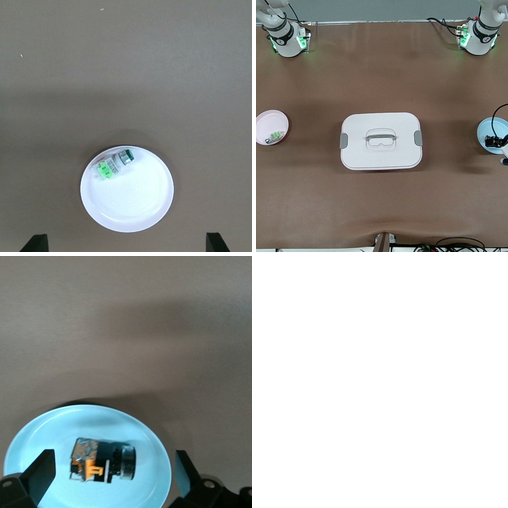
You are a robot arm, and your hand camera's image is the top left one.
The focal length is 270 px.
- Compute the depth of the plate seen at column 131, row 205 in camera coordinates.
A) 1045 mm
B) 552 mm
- B
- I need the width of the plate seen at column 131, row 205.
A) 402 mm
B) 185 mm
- B
